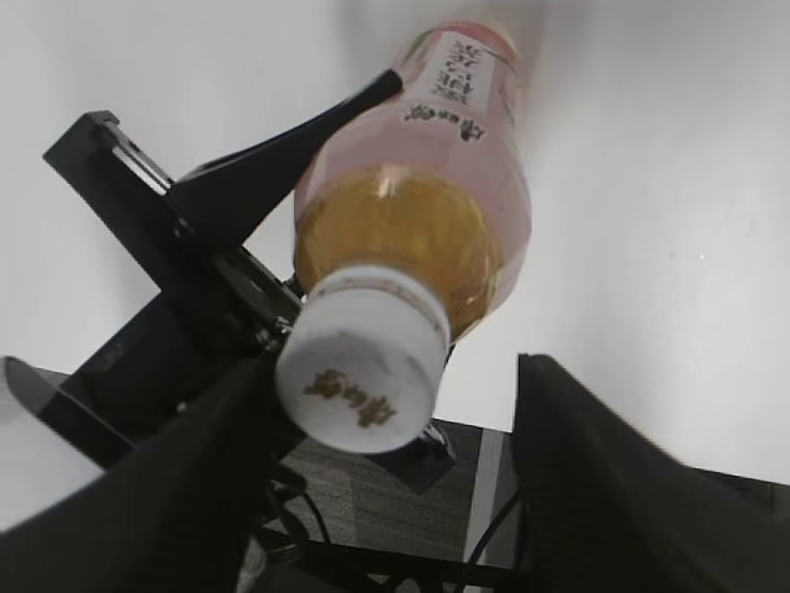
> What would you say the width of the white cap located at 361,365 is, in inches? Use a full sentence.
Edge to edge, the white cap located at 361,365 spans 1.0 in.
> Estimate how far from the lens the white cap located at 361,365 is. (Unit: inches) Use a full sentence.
Relative to the camera, the white cap located at 361,365 sits at a depth of 3.8 in.
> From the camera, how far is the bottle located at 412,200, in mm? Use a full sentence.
The z-distance from the camera to the bottle located at 412,200 is 120 mm.
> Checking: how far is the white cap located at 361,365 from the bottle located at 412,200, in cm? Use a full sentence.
In the real scene, the white cap located at 361,365 and the bottle located at 412,200 are separated by 3.8 cm, point to point.
